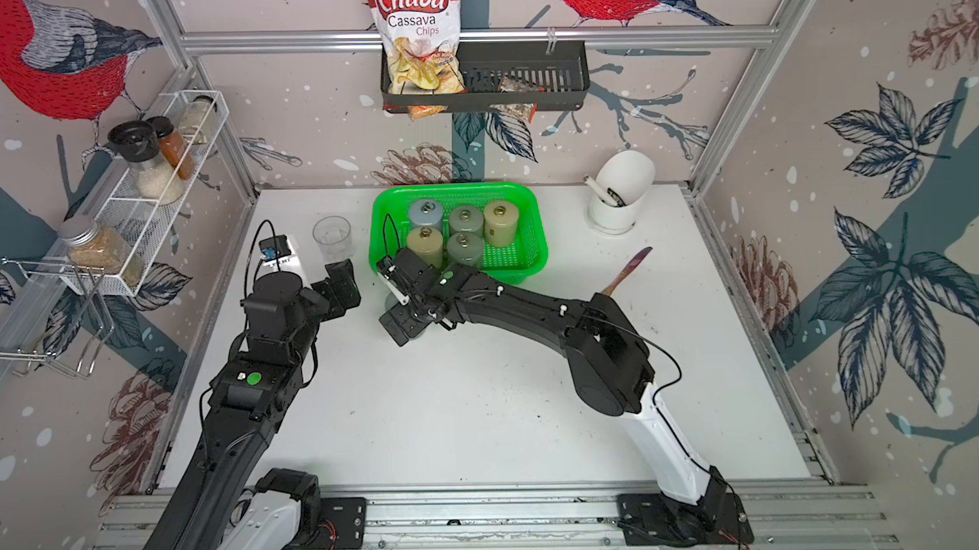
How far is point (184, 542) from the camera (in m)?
0.417
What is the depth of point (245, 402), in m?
0.516
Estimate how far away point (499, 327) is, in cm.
65.8
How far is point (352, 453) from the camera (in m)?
0.857
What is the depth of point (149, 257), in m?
0.707
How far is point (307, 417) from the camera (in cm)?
85.0
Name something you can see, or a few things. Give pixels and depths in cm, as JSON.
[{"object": "white wire spice rack", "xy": [111, 250], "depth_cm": 62.3}, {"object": "white utensil handle", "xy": [604, 196], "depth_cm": 106.1}, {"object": "silver lid grain jar", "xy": [102, 250], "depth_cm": 61.1}, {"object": "pale spice jar", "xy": [194, 114], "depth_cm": 87.5}, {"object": "orange spice bottle", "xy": [171, 145], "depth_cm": 76.3}, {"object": "black lid spice jar", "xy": [137, 142], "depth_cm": 68.9}]
